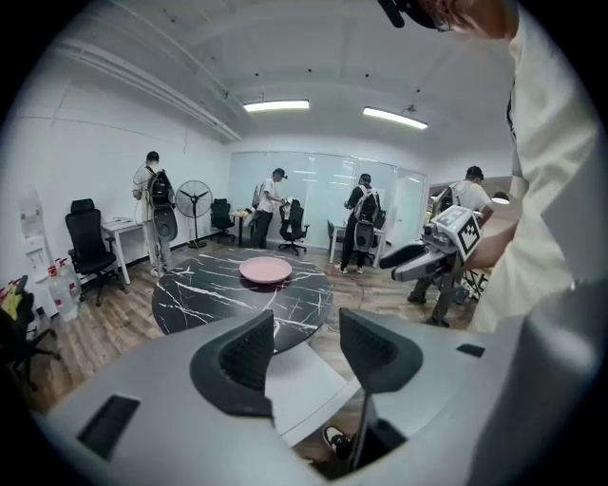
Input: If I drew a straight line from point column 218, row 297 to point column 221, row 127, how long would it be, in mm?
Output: approximately 3655 millimeters
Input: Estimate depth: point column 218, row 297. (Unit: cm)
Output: approximately 45.5 centimeters
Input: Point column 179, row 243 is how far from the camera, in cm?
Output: approximately 239.1 centimeters
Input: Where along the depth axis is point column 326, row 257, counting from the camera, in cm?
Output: approximately 297.4 centimeters
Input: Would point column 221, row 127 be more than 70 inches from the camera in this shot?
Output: yes
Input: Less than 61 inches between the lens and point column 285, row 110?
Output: no
